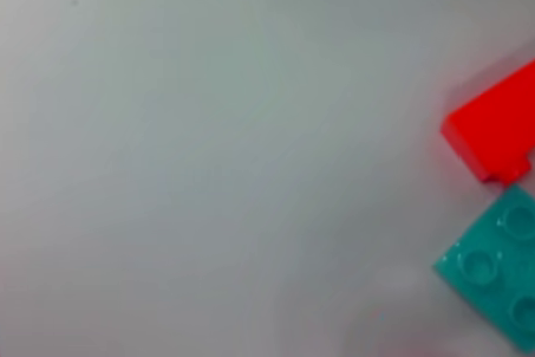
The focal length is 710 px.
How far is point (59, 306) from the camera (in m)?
0.20
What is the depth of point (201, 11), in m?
0.22
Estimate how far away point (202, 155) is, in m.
0.21
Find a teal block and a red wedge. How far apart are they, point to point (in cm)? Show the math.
Teal block: pixel (522, 265), depth ~ 18.2 cm
Red wedge: pixel (504, 116), depth ~ 18.7 cm
Offset in the image plane ~ 3.7 cm
Depth offset = 18.7 - 18.2 = 0.5 cm
Straight-line distance = sqrt(offset in the image plane**2 + depth offset**2) = sqrt(3.7**2 + 0.5**2) = 3.7 cm
